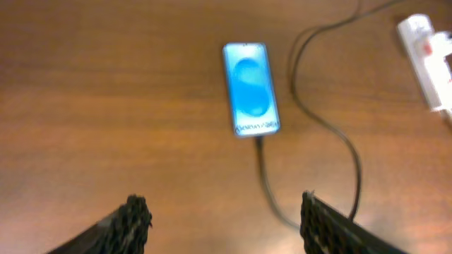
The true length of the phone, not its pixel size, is 15.9 centimetres.
